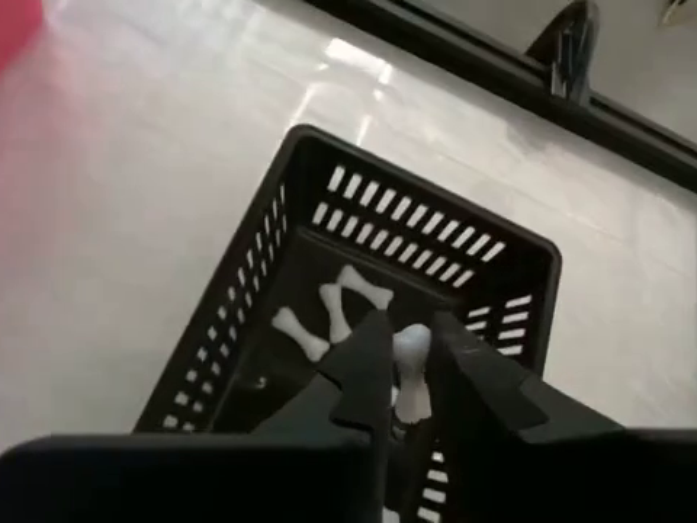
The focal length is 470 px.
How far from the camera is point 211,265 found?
199 mm

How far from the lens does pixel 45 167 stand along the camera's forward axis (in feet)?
0.65

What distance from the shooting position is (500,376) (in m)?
0.07

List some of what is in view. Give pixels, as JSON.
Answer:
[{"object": "black mesh bin", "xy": [275, 304]}, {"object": "white bone trinket", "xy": [411, 349]}]

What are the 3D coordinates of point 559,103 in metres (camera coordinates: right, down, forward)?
(0.121, -0.090, 0.261)

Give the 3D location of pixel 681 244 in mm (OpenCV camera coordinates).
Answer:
(197, -10, 267)

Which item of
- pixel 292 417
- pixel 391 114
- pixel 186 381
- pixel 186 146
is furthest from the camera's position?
pixel 391 114

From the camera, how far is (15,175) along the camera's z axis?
7.59 inches

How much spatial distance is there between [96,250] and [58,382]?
5.1cm

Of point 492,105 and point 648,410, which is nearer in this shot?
point 648,410

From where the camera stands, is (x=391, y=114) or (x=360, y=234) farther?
(x=391, y=114)

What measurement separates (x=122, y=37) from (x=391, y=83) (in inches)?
5.25

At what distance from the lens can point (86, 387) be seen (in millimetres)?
174

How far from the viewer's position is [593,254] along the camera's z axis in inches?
9.81

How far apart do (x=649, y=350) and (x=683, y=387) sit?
0.03m

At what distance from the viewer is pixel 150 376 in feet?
0.59

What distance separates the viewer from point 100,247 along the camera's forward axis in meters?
0.19

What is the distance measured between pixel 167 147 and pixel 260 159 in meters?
0.04
